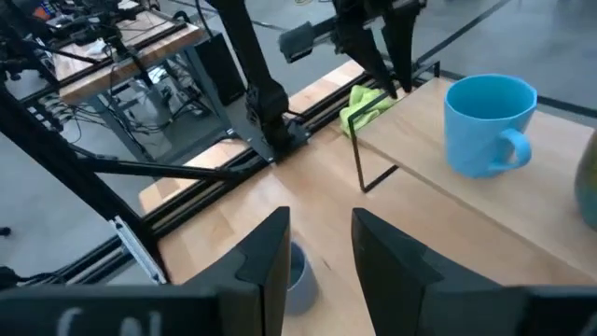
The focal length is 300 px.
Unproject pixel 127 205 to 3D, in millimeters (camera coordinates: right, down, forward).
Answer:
(-339, 74, 589)

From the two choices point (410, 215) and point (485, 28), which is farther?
point (485, 28)

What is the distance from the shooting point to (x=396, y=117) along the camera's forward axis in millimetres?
490

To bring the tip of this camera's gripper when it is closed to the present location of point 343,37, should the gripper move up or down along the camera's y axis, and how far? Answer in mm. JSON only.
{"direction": "up", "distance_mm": 144}

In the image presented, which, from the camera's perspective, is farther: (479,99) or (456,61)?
(456,61)

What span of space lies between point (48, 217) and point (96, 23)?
1595mm

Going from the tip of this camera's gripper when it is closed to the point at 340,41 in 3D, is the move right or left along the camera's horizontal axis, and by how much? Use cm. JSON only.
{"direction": "right", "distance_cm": 2.9}

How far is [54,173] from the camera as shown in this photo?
47.0 cm

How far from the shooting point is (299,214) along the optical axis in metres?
0.593

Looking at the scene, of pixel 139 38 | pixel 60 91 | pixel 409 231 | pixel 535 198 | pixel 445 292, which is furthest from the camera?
pixel 139 38

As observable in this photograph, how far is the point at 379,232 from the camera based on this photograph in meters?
0.082

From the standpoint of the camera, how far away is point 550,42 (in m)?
2.361

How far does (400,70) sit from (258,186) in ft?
1.471

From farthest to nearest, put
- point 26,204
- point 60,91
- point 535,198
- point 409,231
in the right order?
point 26,204
point 60,91
point 409,231
point 535,198

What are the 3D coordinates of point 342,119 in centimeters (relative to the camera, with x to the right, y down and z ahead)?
(10.2, -11.4, 70.9)

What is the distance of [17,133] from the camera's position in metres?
0.420

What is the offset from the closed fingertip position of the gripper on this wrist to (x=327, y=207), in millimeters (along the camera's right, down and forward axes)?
(45, 58, 477)

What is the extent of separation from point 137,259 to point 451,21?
11.645 feet

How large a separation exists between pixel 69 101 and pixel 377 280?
1.981 m

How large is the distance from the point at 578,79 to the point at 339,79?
2095mm

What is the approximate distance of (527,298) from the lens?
3.7 cm

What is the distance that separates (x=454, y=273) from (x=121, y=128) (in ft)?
6.990

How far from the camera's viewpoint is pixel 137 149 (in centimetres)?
195.1

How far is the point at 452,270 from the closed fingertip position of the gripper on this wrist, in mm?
52

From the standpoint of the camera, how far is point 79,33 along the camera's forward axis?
1.652 m

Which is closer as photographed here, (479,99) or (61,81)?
(479,99)

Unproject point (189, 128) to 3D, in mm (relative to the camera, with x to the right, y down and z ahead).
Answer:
(-881, -322, 2413)
